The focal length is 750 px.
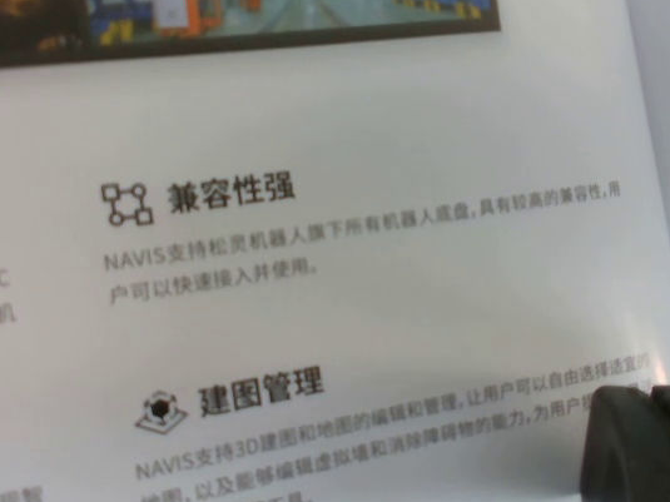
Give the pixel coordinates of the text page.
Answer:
(327, 261)

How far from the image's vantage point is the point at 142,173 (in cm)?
10.2

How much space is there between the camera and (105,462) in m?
0.10

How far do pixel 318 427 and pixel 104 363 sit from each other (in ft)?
0.10

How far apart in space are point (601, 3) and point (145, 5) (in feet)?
0.24

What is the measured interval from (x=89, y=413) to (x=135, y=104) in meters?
0.04

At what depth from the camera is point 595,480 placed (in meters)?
0.11

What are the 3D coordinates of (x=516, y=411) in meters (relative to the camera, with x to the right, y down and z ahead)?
(0.028, 0.025, 0.115)

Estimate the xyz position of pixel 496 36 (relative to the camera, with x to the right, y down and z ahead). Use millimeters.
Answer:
(25, -33, 118)

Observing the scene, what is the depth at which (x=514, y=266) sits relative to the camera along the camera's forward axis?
11.6 cm

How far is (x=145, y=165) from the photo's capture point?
0.335 ft

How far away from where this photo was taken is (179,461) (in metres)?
0.10

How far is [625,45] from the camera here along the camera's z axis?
5.00 inches

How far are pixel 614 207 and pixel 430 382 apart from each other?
0.04 meters

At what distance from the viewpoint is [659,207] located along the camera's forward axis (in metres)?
0.13
